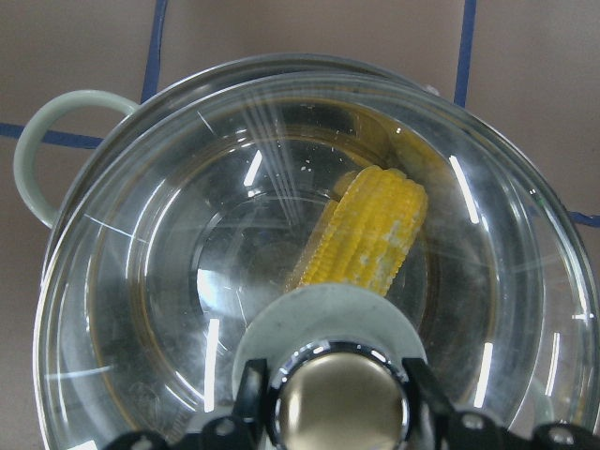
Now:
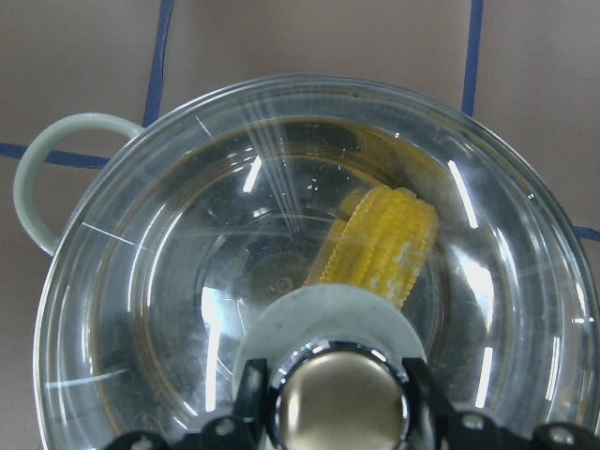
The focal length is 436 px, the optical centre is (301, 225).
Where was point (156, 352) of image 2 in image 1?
[151, 323]
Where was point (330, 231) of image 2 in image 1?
[323, 211]
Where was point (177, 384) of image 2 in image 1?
[172, 355]
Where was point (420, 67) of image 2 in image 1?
[414, 51]
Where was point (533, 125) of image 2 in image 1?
[526, 110]
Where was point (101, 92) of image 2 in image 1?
[99, 73]
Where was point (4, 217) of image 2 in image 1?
[4, 195]
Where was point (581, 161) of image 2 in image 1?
[572, 147]
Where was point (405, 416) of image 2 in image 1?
moved
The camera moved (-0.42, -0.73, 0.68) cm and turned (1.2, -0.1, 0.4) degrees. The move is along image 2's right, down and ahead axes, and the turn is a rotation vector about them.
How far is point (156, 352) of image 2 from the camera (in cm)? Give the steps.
Same point in image 1: (151, 323)
Lens distortion: small
Without the rotation = (151, 323) rotated by (-1.2, 0.1, -0.4) degrees = (152, 334)
Parallax in y = 334 - 352 = -18 px
Pixels from centre = 334 - 225 = 109 px
Depth = (focal length · move down - pixels from centre · move ahead) / parallax = (436 · (-0.73) - 109 · 0.68) / (-18) = (-318.28 - 74.12) / (-18) = -392.4 / (-18) = 21.8 cm
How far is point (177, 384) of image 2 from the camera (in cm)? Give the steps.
Same point in image 1: (172, 355)
Lens distortion: small
Without the rotation = (172, 355) rotated by (-1.2, 0.1, -0.4) degrees = (173, 366)
Parallax in y = 366 - 384 = -18 px
Pixels from centre = 366 - 225 = 141 px
Depth = (focal length · move down - pixels from centre · move ahead) / parallax = (436 · (-0.73) - 141 · 0.68) / (-18) = (-318.28 - 95.88) / (-18) = -414.16 / (-18) = 23.0 cm
